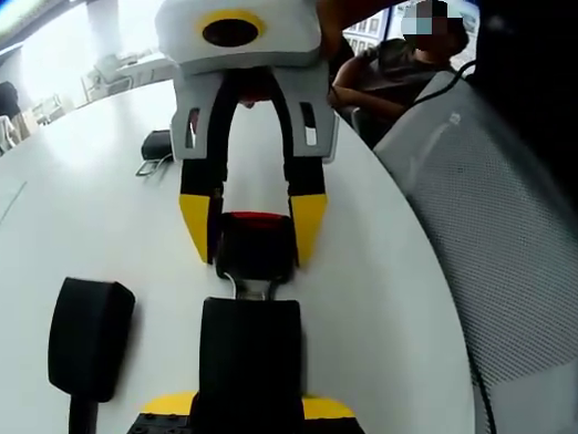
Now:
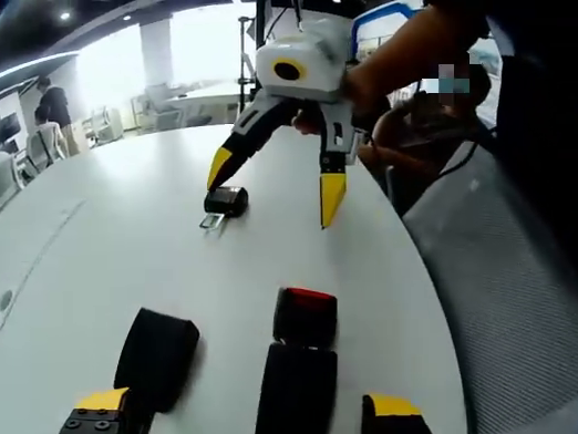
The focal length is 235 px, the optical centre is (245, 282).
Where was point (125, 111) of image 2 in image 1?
[76, 90]
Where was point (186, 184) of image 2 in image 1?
[130, 139]
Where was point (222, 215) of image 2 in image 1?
[161, 159]
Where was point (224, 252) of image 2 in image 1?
[162, 198]
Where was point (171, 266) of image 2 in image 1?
[105, 223]
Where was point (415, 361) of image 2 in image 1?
[407, 304]
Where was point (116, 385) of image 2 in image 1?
[51, 371]
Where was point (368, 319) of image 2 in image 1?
[343, 255]
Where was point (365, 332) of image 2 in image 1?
[342, 271]
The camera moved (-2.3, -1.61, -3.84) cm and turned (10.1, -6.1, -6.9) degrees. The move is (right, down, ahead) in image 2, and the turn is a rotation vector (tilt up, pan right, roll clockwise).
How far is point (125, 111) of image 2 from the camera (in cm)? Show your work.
Same point in image 1: (76, 90)
Lens distortion: too large to triangulate
Estimated depth ≈ 271.4 cm
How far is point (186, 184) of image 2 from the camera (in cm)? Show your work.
Same point in image 1: (130, 139)
Lens distortion: too large to triangulate
Estimated depth ≈ 35.0 cm
